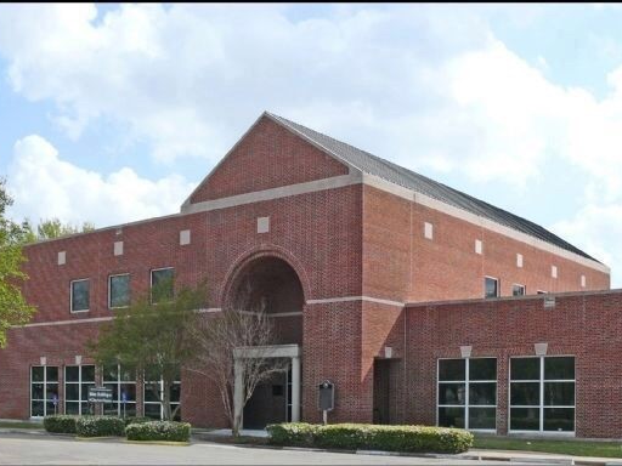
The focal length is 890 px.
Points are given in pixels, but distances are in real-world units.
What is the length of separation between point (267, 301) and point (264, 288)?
1.91ft

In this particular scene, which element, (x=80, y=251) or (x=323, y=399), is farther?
(x=80, y=251)

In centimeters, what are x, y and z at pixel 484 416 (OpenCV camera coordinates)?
(606, 644, 3122)

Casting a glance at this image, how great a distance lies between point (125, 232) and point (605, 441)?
76.6ft

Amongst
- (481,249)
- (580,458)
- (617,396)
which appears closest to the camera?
(580,458)

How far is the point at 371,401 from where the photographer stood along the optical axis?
102ft

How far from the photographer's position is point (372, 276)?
106ft

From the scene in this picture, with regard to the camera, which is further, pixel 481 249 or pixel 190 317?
pixel 481 249

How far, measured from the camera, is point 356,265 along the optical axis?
32.1 meters

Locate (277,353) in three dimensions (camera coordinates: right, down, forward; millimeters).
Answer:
(-1266, 4583, 33887)

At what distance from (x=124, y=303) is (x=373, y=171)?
1265cm

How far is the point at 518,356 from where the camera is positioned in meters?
30.6

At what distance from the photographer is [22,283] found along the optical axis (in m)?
47.1

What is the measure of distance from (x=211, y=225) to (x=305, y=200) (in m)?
5.14

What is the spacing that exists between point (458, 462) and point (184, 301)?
13.2m

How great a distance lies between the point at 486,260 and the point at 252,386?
1333 centimetres

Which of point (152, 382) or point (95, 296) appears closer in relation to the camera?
point (152, 382)

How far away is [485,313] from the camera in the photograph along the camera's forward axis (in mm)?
31498

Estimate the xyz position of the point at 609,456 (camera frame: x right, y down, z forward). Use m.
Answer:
(8.00, 6.01, 23.89)

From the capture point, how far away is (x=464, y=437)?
25.3 m

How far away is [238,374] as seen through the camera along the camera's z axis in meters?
33.2

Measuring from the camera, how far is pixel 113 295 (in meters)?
41.8

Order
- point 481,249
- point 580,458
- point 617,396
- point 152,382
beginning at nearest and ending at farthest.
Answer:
point 580,458, point 617,396, point 152,382, point 481,249
